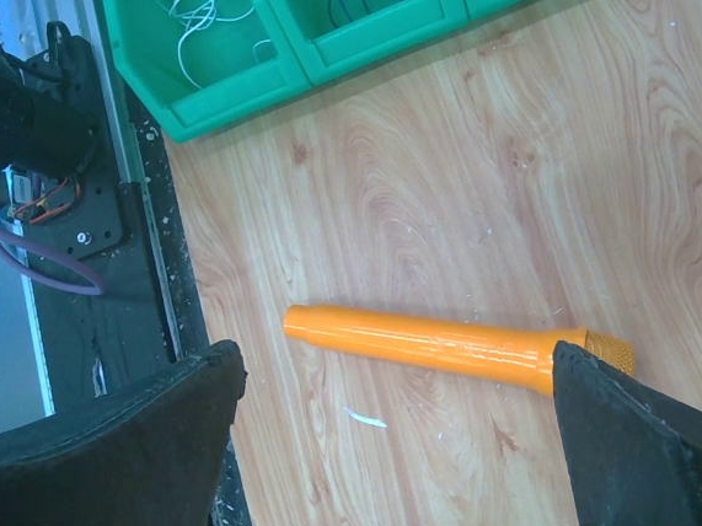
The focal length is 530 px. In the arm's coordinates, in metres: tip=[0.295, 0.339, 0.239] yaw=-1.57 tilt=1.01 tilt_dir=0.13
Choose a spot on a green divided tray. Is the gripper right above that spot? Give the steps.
Green divided tray: at (267, 68)
Where the gripper would land: (468, 354)
Gap right in the image: about -0.139 m
Gap up in the image: about 0.204 m
Image right, in the arm's axes = (cos(yaw), sin(yaw)) = (cos(-1.57), sin(-1.57)) = (0.001, -1.000)
Image up, in the arm's axes = (-sin(yaw), cos(yaw)) = (1.000, 0.001)
Move = gap right * image right + gap up * image up = -0.139 * (0.001, -1.000) + 0.204 * (1.000, 0.001) = (0.204, 0.139) m
Target = tip + move = (0.295, 0.339) + (0.204, 0.139) = (0.499, 0.478) m
Length of the move = sqrt(0.204^2 + 0.139^2) = 0.247 m
Lined up (within 0.02 m)? 0.247 >= 0.02, so no
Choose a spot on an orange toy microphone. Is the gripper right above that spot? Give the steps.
Orange toy microphone: at (503, 355)
Where the gripper would land: (468, 354)
Gap right in the image: about 0.022 m
Gap up in the image: about -0.001 m
Image right, in the arm's axes = (cos(yaw), sin(yaw)) = (cos(-1.57), sin(-1.57)) = (0.001, -1.000)
Image up, in the arm's axes = (-sin(yaw), cos(yaw)) = (1.000, 0.001)
Move = gap right * image right + gap up * image up = 0.022 * (0.001, -1.000) + (-0.001) * (1.000, 0.001) = (-0.001, -0.022) m
Target = tip + move = (0.295, 0.339) + (-0.001, -0.022) = (0.294, 0.317) m
Length of the move = sqrt((-0.001)^2 + (-0.022)^2) = 0.022 m
Lined up (within 0.02 m)? 0.022 >= 0.02, so no
